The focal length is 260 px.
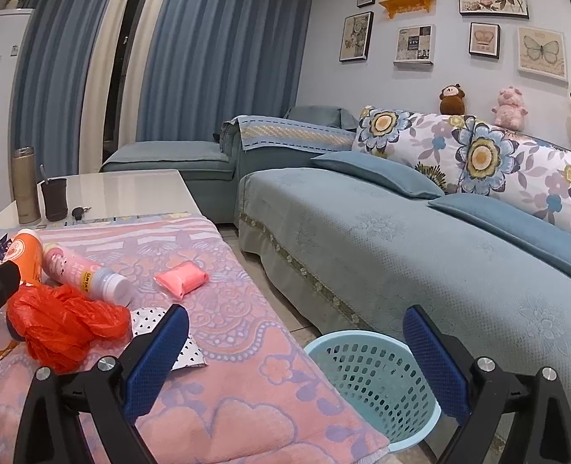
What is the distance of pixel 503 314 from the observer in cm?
31.7

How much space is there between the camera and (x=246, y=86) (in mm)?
2184

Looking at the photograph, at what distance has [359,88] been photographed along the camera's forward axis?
1.695 m

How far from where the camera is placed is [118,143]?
1876 millimetres

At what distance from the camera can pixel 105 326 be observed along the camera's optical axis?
0.663 feet

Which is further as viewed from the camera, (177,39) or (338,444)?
(177,39)

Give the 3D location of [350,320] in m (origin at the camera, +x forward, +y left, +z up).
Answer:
(0.634, -0.164, -0.227)

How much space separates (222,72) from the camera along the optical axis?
2.042 meters

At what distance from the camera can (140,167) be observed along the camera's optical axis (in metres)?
1.123

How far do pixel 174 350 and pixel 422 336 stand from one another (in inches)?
3.85

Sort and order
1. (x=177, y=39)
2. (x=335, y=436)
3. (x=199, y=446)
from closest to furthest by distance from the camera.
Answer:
(x=199, y=446)
(x=335, y=436)
(x=177, y=39)

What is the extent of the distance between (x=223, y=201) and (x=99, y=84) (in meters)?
1.654

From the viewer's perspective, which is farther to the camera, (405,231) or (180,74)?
(180,74)

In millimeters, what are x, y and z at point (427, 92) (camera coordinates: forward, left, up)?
(1226, -818, 822)

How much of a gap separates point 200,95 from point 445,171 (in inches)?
80.44

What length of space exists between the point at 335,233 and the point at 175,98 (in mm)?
2049

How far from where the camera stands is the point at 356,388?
1.713ft
